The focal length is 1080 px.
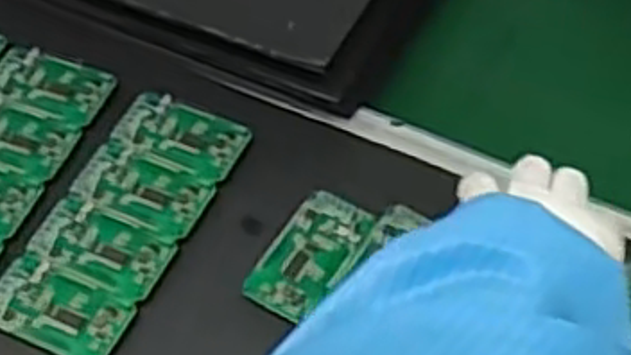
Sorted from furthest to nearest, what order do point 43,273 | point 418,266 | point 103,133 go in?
1. point 103,133
2. point 43,273
3. point 418,266

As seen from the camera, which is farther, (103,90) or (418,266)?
(103,90)

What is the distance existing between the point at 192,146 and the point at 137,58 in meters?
0.072

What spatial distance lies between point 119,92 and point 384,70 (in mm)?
161

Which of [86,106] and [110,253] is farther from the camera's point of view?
[86,106]

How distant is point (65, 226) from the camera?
23.13 inches

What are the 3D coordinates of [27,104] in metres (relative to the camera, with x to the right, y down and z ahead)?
(-0.171, -0.043, 0.645)

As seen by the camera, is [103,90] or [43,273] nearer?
[43,273]

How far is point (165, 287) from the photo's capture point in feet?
1.858

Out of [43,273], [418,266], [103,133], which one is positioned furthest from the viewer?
[103,133]

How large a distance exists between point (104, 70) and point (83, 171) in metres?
0.073

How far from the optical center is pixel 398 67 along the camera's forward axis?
0.668m

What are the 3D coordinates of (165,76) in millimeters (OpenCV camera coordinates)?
(-89, -60, 642)

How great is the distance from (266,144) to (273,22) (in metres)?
0.074

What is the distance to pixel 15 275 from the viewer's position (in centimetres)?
57.2

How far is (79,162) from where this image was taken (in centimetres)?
62.2

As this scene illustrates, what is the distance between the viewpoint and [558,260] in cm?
40.1

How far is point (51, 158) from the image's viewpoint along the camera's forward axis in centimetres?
62.2

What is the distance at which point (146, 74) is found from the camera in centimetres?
64.6

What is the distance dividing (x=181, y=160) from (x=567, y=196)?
219mm

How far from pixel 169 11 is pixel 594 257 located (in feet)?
1.088

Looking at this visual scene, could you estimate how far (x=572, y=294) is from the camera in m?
0.399

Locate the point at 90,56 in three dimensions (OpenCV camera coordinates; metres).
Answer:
(-0.136, -0.073, 0.656)
